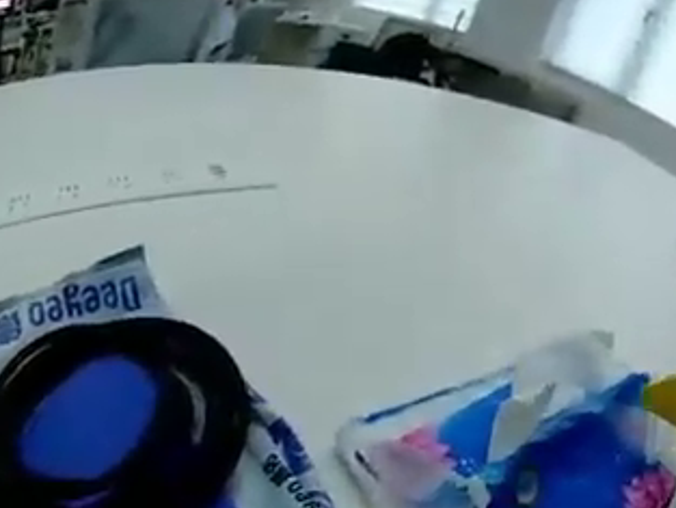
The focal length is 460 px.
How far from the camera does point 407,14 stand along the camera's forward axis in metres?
3.38

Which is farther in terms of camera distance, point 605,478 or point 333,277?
point 333,277

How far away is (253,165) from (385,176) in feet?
0.40

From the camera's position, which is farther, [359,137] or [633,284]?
[359,137]

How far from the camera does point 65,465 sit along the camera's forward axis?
124 millimetres

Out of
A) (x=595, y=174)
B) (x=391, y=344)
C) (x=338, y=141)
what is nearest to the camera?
(x=391, y=344)

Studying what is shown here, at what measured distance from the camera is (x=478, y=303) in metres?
0.27

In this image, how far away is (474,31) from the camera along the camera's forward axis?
2.79 meters

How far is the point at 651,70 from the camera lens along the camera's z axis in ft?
5.92

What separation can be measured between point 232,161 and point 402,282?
20.4cm

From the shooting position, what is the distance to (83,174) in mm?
336

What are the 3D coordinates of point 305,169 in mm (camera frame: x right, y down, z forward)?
(-30, -75, 402)

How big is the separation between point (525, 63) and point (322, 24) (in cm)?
129.6

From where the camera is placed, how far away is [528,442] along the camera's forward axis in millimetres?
128

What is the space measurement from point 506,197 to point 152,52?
127.7 centimetres

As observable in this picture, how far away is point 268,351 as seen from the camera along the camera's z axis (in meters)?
0.21

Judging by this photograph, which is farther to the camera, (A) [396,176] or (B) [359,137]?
(B) [359,137]

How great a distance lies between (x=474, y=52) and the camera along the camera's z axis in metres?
2.81

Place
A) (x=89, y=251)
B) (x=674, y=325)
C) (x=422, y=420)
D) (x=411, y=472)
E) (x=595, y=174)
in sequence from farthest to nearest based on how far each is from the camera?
(x=595, y=174)
(x=674, y=325)
(x=89, y=251)
(x=422, y=420)
(x=411, y=472)

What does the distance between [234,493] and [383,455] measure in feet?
0.18

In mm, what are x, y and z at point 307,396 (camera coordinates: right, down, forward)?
(-14, 59, 187)

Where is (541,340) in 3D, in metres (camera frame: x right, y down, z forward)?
(0.122, 0.050, 0.253)

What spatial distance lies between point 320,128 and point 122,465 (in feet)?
1.48
